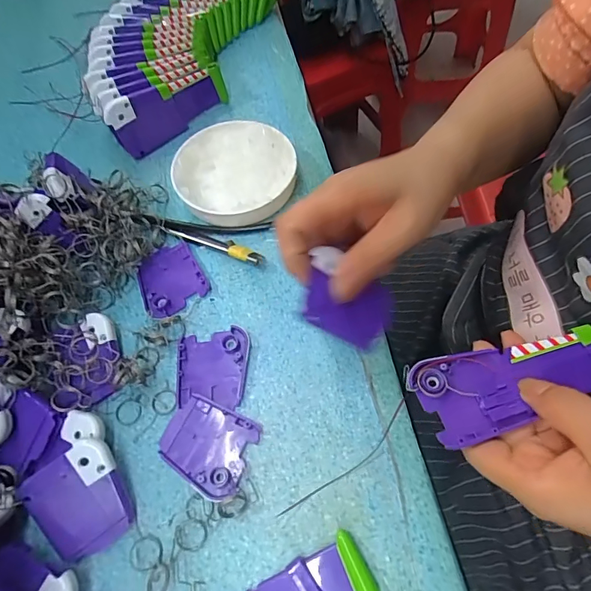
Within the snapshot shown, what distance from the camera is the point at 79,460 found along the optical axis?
255 millimetres

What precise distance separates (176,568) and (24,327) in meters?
0.189

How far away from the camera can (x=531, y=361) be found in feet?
0.797

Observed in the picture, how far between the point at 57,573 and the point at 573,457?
286 mm

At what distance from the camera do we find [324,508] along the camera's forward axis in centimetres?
25.8

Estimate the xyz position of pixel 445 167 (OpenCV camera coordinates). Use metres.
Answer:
(0.091, -0.078, 0.249)

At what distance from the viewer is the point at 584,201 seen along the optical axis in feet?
0.785

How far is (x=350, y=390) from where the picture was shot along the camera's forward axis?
0.945 feet

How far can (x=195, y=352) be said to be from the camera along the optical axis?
1.004 feet

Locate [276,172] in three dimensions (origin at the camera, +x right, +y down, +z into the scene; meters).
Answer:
(-0.016, -0.106, 0.352)

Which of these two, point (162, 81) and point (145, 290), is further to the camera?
point (162, 81)

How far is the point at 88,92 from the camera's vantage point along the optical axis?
1.256 feet

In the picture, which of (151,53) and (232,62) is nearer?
(151,53)

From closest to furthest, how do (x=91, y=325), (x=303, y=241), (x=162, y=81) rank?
(x=303, y=241) → (x=91, y=325) → (x=162, y=81)

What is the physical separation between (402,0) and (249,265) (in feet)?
3.071

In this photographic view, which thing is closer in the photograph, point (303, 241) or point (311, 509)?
point (303, 241)

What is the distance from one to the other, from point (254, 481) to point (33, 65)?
52.3cm

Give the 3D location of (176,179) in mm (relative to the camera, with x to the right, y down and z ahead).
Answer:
(-103, -100, 352)

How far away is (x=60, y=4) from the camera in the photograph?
1.697 feet

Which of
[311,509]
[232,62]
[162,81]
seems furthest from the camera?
[232,62]

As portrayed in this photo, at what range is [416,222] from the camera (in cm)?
23.6

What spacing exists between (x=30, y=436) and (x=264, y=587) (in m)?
0.174

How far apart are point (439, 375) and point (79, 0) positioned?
612mm
